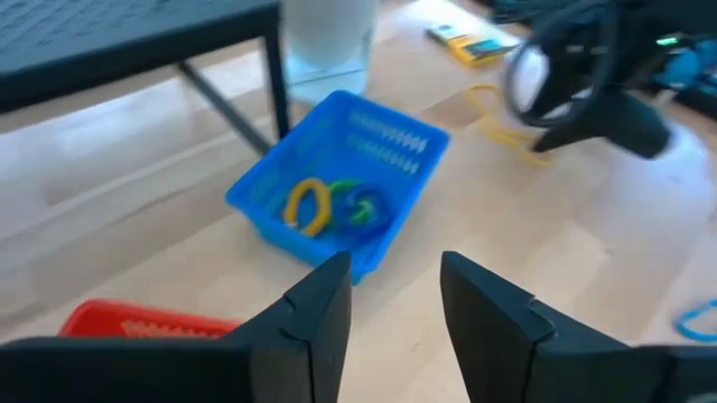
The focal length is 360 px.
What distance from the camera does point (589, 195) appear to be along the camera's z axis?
14.11 inches

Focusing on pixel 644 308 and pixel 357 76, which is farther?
pixel 357 76

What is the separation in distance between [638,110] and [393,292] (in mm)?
230

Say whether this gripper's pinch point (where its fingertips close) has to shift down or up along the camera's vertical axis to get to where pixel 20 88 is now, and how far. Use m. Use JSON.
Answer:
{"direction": "up", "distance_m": 0.071}

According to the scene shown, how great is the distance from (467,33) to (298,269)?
441 mm

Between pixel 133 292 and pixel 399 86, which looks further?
pixel 399 86

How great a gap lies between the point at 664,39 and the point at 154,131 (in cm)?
44.7

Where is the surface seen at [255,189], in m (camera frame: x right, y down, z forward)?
(-0.078, -0.011, 0.268)

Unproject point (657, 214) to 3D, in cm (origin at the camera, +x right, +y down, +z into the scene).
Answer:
(28.9, 0.9, 35.0)

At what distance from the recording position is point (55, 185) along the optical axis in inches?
12.10

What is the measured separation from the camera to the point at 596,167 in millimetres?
386

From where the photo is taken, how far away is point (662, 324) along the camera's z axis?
279mm

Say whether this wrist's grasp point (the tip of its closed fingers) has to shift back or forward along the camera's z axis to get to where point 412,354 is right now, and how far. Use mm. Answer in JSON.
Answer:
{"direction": "forward", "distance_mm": 139}

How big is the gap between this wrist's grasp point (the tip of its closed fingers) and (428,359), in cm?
16.6

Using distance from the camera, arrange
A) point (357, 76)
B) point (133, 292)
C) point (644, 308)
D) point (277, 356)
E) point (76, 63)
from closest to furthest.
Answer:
1. point (277, 356)
2. point (76, 63)
3. point (133, 292)
4. point (644, 308)
5. point (357, 76)

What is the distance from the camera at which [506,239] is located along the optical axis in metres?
0.316

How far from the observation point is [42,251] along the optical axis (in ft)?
0.884

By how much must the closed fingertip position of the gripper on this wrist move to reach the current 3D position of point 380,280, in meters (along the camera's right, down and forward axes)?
(0.004, 0.039, 0.172)

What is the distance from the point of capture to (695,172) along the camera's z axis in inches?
15.51

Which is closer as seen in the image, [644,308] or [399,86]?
[644,308]

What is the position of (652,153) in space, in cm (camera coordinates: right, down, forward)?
(22.9, -4.0, 28.3)

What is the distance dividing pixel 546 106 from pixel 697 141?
0.222 meters

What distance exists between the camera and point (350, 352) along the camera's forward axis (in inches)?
9.66

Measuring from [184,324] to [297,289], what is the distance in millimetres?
148

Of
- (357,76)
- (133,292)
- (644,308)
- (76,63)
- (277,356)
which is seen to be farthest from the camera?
(357,76)

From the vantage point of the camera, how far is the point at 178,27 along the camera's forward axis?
0.191m

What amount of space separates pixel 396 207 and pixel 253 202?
0.403ft
